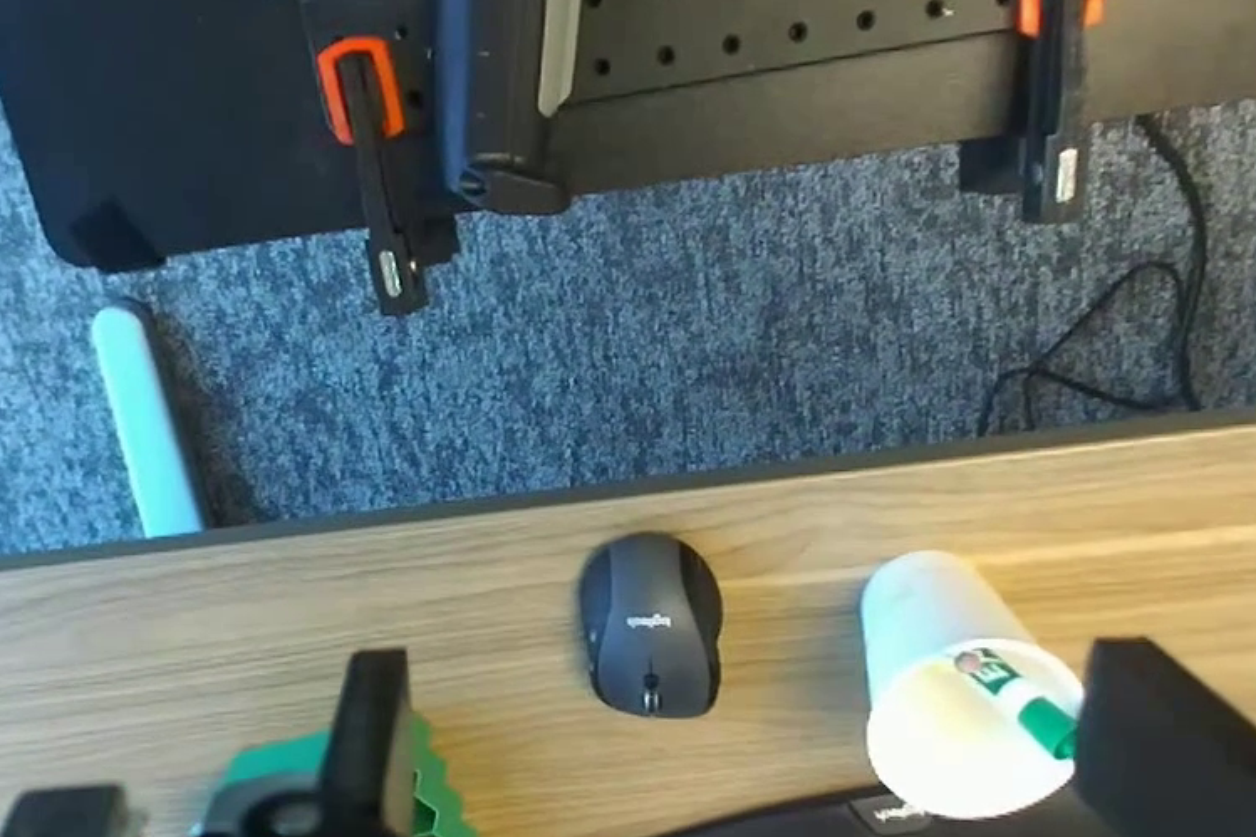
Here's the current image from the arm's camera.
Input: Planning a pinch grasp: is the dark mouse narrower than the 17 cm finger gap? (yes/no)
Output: Yes
